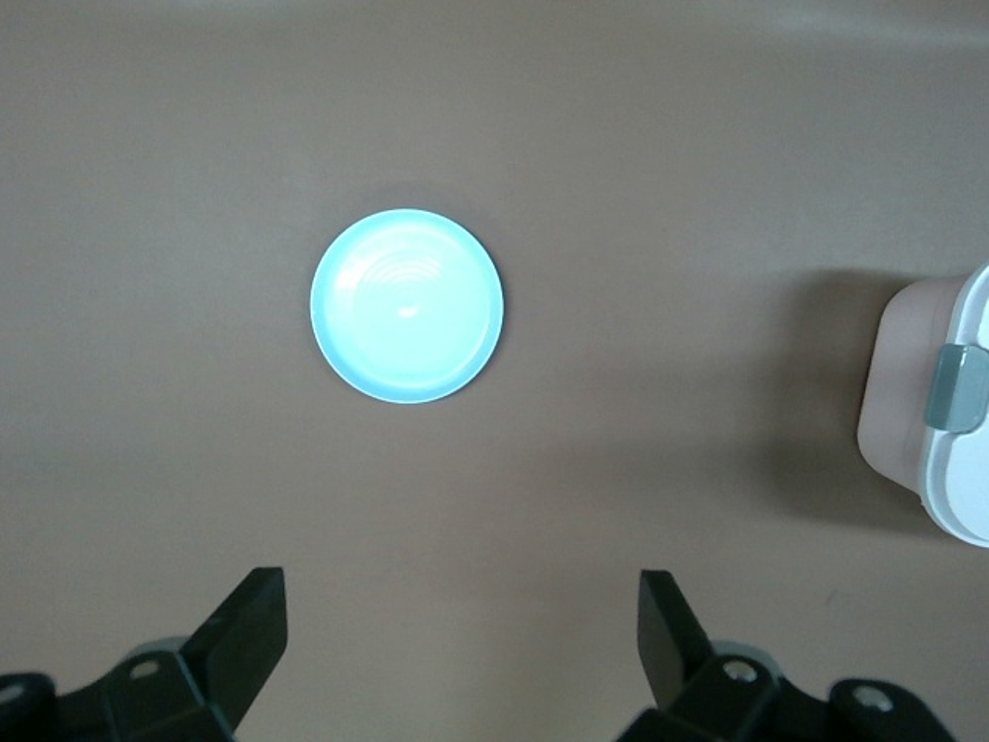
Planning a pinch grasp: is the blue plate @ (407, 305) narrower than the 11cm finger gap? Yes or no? no
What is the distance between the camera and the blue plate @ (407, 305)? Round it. The estimated depth of the blue plate @ (407, 305) from the camera is 59cm.
